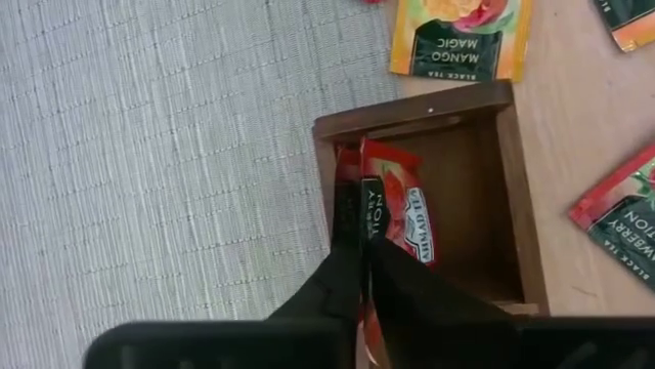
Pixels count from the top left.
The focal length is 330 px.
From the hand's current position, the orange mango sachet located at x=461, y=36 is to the right.
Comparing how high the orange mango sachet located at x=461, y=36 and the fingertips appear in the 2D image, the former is higher.
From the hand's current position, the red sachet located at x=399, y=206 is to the right.
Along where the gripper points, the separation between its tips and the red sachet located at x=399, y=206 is 15 mm.
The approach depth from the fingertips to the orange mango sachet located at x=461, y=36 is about 86 mm.
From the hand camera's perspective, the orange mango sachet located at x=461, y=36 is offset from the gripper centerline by 70 mm up.
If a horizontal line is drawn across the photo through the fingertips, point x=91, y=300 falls below it.
